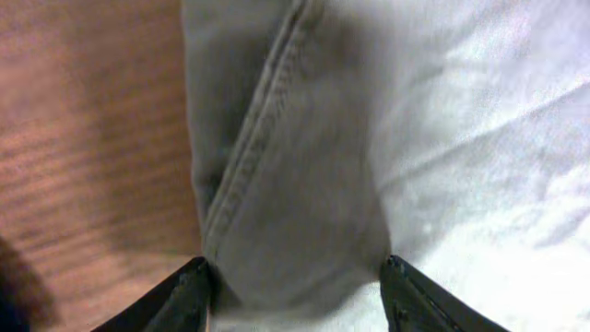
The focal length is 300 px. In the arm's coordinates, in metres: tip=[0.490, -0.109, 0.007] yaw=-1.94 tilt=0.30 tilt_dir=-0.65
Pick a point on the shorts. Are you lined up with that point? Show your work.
Shorts: at (304, 184)
Where the gripper would land: (291, 256)
Offset right in the image: about 0.004 m
Offset up in the image: about 0.026 m
Image right, in the arm's axes = (cos(yaw), sin(yaw)) = (cos(-1.94), sin(-1.94)) = (-0.361, -0.933)
Image up, in the arm's axes = (-sin(yaw), cos(yaw)) = (0.933, -0.361)
Move = offset right * image right + offset up * image up = 0.004 * (-0.361, -0.933) + 0.026 * (0.933, -0.361) = (0.023, -0.013) m
New position = tip + move = (0.490, -0.109) + (0.023, -0.013) = (0.513, -0.122) m
Length of the move = sqrt(0.023^2 + (-0.013)^2) = 0.026 m
Lined up (within 0.02 m)? 0.026 >= 0.02, so no
